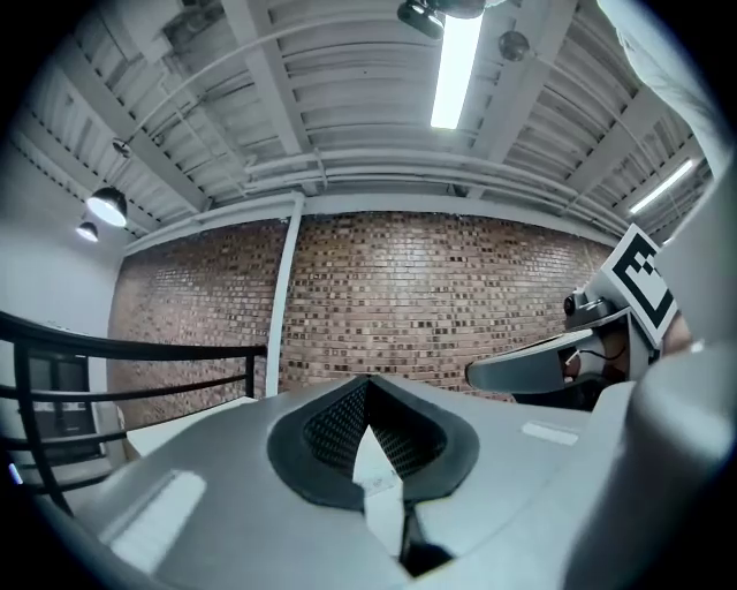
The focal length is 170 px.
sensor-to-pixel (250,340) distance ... 1.44 m
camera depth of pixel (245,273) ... 1.63 m
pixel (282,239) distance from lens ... 1.71 m
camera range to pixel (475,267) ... 1.52 m
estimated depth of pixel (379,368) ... 1.33 m
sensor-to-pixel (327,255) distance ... 1.63 m
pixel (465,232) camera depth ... 1.63 m
